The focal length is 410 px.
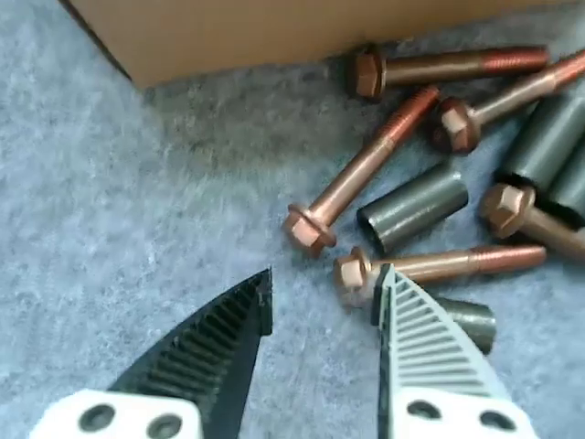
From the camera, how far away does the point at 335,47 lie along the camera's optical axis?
141 millimetres

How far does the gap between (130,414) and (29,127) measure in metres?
0.119

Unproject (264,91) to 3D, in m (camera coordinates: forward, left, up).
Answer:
(0.150, 0.010, 0.046)

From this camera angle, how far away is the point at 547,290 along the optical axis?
0.146 metres

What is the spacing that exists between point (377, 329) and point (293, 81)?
3.64 inches

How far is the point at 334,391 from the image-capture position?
14.1cm

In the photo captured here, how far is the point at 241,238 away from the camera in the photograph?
5.69 inches

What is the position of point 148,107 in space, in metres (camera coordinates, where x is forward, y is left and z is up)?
(0.148, 0.052, 0.040)

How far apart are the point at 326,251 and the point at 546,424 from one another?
9.6 cm

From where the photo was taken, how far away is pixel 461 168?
0.150 m

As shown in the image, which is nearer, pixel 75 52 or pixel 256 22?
pixel 256 22

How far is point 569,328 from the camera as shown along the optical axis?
0.145m

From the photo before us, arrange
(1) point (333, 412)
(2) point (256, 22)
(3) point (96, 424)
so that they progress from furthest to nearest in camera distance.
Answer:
1. (1) point (333, 412)
2. (2) point (256, 22)
3. (3) point (96, 424)

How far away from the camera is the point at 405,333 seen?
3.70 inches

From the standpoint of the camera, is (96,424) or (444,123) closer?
(96,424)

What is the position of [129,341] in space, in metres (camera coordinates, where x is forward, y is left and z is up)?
(0.140, 0.055, -0.042)

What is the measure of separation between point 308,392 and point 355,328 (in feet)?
0.087

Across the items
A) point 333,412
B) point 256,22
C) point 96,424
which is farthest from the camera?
point 333,412

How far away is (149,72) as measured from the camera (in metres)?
0.134

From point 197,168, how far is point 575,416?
157 millimetres

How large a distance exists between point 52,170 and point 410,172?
0.416 ft

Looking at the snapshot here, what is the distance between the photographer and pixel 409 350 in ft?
0.289

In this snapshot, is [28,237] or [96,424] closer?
[96,424]
